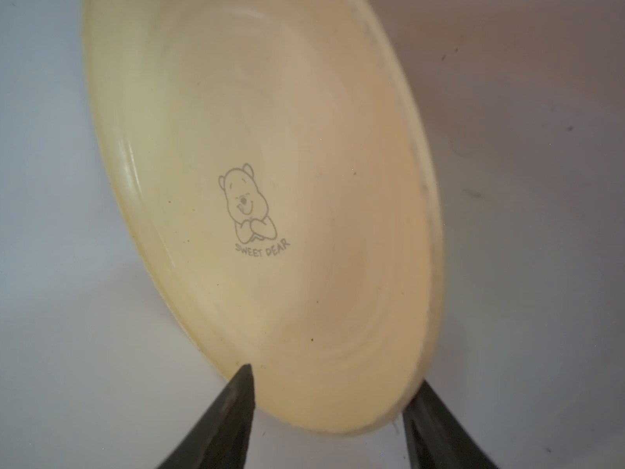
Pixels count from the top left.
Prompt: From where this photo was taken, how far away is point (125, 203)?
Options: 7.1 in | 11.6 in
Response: 7.1 in

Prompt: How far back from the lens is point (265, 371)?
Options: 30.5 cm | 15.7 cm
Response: 15.7 cm

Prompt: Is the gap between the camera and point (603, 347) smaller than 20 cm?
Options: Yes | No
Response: Yes

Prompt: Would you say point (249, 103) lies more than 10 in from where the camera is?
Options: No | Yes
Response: No

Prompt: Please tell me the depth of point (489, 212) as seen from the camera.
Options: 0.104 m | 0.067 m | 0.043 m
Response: 0.104 m

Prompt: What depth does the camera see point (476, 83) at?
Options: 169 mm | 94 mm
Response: 94 mm

